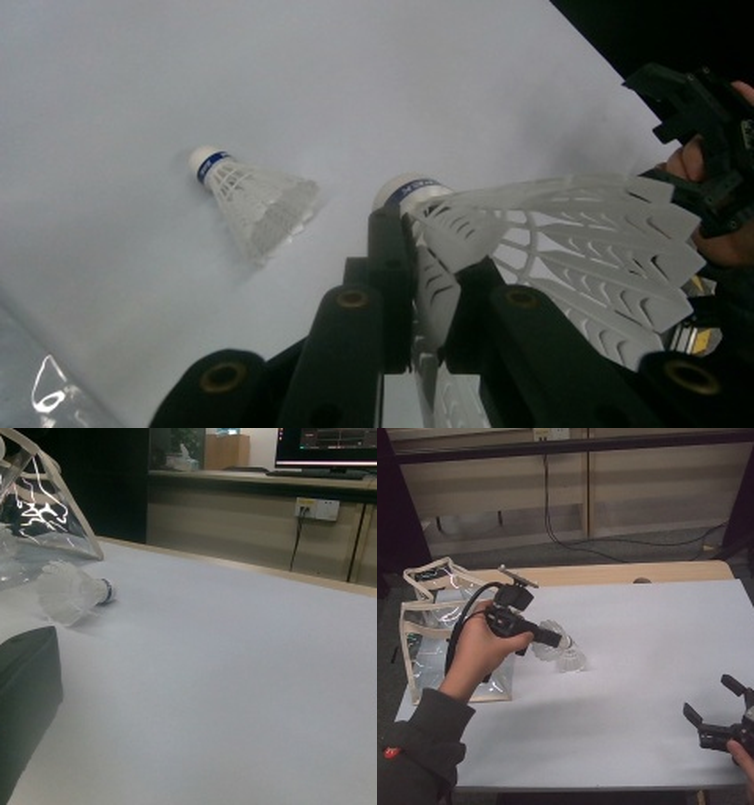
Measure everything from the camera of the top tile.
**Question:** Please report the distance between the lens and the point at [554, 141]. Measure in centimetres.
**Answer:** 39.5 centimetres

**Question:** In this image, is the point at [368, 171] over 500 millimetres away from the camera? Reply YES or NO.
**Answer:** NO

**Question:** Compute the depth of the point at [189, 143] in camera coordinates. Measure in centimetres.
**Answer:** 26.2 centimetres

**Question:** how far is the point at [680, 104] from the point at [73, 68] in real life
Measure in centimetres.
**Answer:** 44.7 centimetres

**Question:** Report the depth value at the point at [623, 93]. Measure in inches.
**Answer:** 18.3 inches

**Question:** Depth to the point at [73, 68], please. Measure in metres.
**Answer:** 0.250 metres

